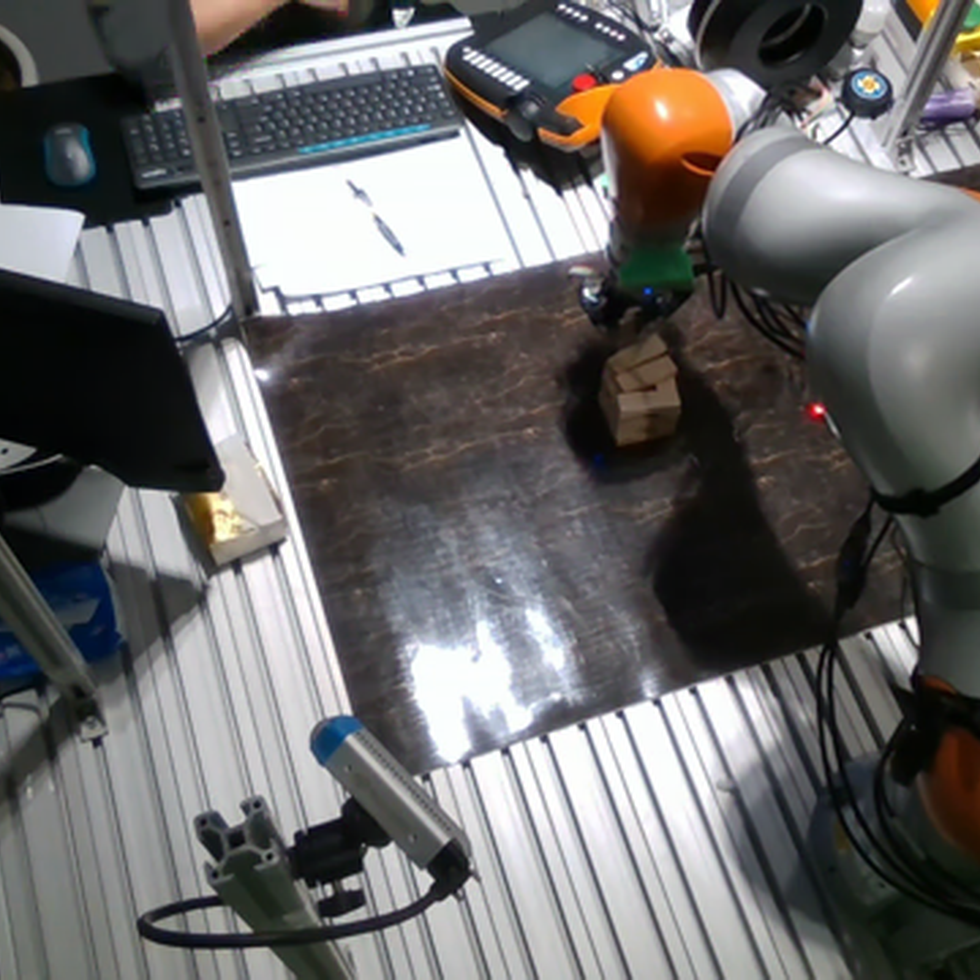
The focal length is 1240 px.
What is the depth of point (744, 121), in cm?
118.0
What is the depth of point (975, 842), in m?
0.958
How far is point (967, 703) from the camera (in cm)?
94.7
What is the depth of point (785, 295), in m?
1.031
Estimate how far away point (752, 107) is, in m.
1.176
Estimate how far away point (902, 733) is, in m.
1.014
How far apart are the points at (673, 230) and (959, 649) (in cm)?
52.9
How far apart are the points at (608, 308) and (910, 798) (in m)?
0.722
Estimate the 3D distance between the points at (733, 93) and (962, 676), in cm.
58.9
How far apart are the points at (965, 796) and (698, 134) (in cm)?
62.0
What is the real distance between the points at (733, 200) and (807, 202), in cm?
6.7
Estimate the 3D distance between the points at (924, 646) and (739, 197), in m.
0.395
